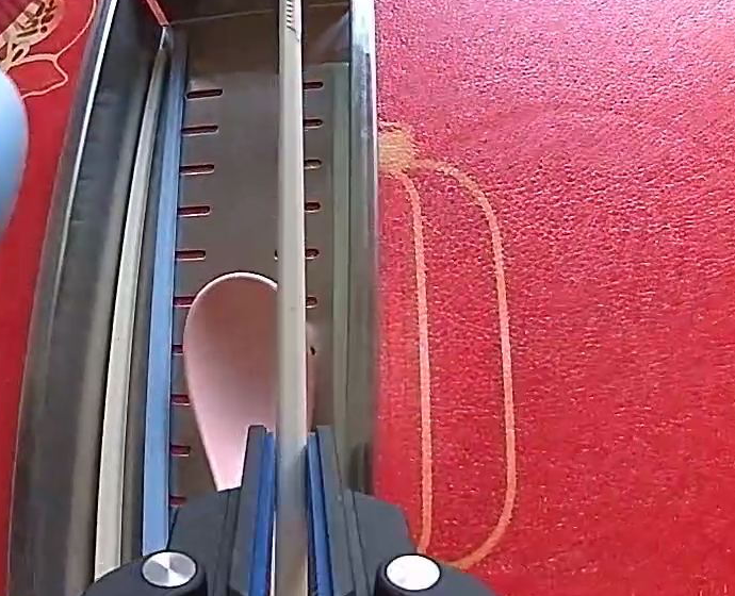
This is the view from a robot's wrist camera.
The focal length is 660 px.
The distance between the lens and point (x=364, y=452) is 15 cm.
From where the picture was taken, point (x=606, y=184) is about 21 cm away.
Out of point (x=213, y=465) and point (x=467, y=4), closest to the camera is point (x=213, y=465).
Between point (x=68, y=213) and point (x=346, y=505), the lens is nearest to point (x=346, y=505).
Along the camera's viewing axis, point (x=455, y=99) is 22 cm out.
